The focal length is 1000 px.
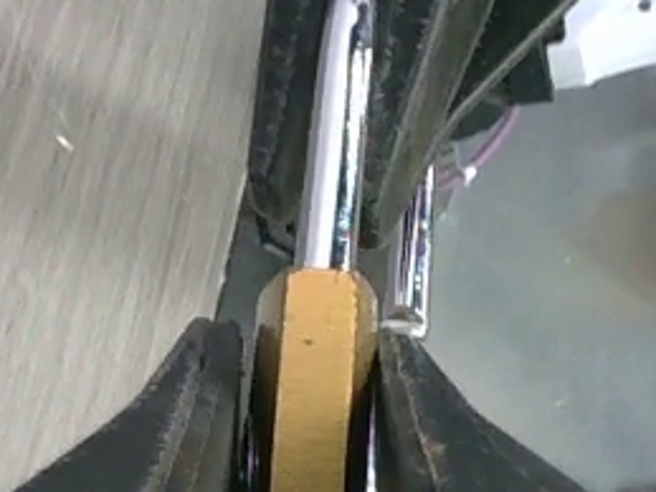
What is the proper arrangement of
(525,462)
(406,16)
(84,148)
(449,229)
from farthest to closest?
(449,229)
(84,148)
(406,16)
(525,462)

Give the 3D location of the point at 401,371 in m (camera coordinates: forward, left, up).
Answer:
(0.118, -0.009, -0.015)

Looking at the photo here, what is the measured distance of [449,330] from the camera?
0.59 m

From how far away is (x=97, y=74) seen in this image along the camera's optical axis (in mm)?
453

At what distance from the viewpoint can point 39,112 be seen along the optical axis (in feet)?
1.41

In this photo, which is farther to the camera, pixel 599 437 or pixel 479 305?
pixel 599 437

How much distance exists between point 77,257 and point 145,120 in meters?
0.08

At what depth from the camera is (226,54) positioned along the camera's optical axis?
1.677ft

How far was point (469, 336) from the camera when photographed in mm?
602

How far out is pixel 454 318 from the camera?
59.6 centimetres

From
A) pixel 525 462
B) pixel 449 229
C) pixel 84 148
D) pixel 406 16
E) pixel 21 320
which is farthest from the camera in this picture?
pixel 449 229

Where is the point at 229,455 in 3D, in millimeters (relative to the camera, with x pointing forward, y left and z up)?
(113, 11, -23)

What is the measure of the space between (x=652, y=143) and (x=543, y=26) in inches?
27.07

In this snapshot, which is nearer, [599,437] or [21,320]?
[21,320]

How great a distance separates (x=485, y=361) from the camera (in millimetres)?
607

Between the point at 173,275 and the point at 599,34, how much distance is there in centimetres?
21.8

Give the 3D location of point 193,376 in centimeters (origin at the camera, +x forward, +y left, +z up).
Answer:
(11.5, 1.5, -1.5)

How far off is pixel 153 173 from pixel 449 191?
213mm

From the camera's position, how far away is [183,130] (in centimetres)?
48.2

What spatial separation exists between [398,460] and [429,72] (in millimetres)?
58

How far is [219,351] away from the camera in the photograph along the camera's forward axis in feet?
0.42

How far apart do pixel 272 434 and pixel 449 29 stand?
0.06 m
